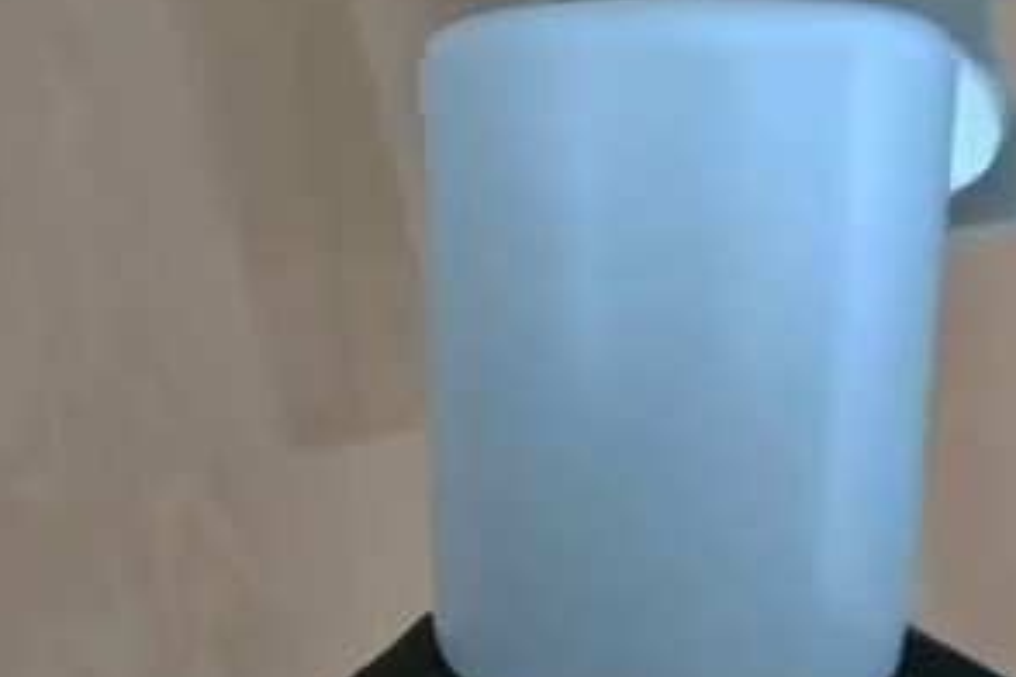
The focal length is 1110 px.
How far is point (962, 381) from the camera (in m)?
0.37
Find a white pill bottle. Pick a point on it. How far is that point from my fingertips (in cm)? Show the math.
Where the fingertips would meet: pixel (648, 653), depth ≈ 10.9 cm
White pill bottle: pixel (682, 357), depth ≈ 7.1 cm
Ahead = object depth - fingertip depth = 7.1 - 10.9 = -3.8 cm
Right of the fingertips ≈ -0.1 cm
Down from the fingertips ≈ -2.5 cm
Total distance = √(ahead² + right² + down²) = √((-3.8)² + (-0.1)² + (-2.5)²) = 4.5 cm
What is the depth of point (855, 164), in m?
0.07
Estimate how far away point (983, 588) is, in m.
0.38
